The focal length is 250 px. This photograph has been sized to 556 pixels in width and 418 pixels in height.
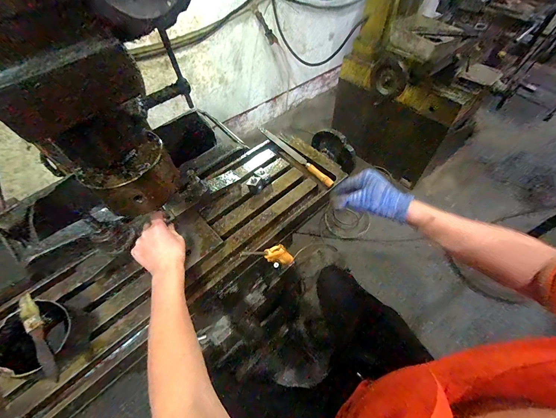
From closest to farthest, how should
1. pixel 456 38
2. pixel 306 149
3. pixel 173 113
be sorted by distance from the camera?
pixel 306 149
pixel 456 38
pixel 173 113

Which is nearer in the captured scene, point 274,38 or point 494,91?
point 494,91

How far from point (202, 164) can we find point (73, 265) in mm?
338

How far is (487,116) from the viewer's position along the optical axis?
1.438 metres

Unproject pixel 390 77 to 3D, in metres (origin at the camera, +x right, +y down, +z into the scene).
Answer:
(0.496, -0.579, 1.109)

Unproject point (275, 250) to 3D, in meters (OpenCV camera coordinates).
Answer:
(-0.004, 0.086, 0.524)

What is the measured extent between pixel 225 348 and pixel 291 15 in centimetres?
209.5

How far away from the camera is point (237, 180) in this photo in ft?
1.909

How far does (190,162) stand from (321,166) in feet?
1.069

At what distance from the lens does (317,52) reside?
2177mm

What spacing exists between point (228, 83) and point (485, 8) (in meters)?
1.424

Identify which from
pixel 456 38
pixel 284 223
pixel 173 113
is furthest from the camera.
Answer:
pixel 173 113

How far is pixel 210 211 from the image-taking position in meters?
0.559

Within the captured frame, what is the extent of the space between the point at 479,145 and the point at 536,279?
1.703 metres

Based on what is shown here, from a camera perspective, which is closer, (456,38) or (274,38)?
(456,38)

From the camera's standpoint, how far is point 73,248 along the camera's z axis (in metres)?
0.530

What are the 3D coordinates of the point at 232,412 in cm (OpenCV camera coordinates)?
(-9.1, 40.4, 50.2)

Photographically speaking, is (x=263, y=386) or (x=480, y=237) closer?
(x=480, y=237)

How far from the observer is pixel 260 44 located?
5.673 feet

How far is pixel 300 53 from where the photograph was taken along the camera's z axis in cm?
207.8

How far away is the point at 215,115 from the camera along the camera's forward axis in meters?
1.887

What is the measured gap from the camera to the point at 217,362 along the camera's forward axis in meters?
0.549

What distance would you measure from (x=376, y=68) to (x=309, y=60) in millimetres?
1296
